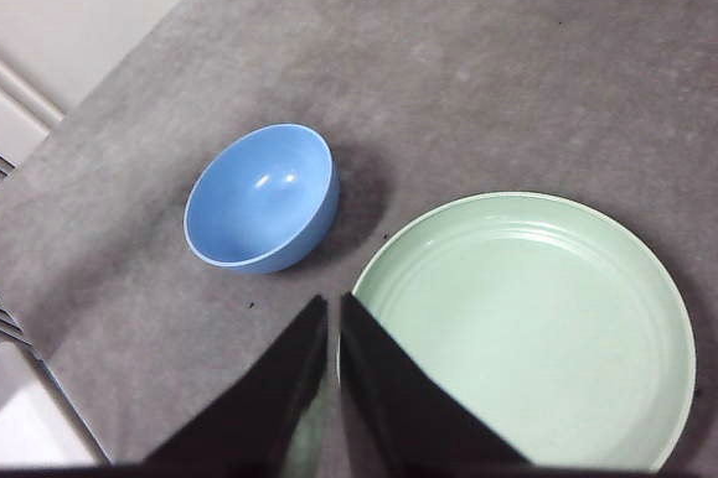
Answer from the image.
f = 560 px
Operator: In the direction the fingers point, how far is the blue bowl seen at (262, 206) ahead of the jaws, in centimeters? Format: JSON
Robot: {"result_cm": 35.3}
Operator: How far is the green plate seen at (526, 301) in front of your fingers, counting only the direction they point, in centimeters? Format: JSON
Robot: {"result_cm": 19.6}
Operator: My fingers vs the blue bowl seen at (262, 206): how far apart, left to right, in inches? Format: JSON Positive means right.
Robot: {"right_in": -2.4}
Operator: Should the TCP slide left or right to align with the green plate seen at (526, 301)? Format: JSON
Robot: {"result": "right"}
